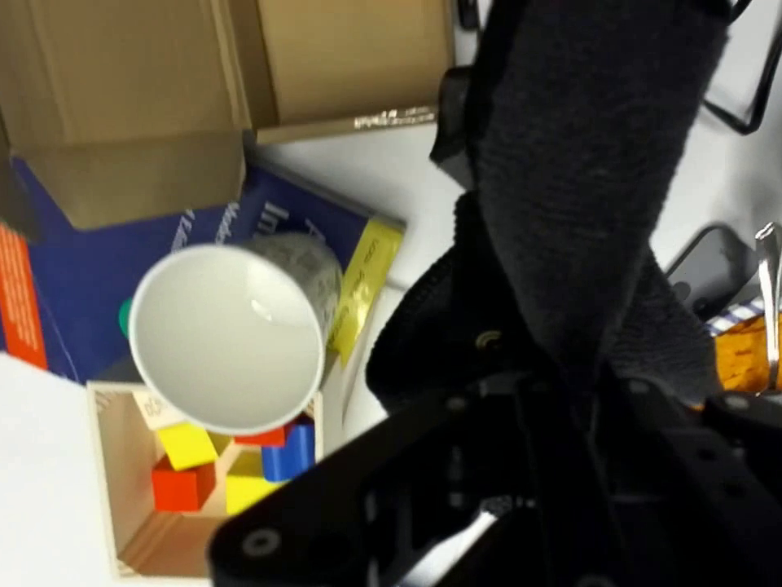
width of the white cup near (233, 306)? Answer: About 8.6 cm, judging by the image.
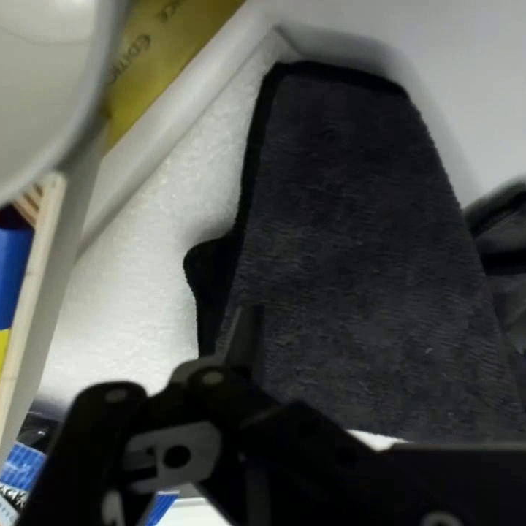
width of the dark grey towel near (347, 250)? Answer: About 12.5 cm, judging by the image.
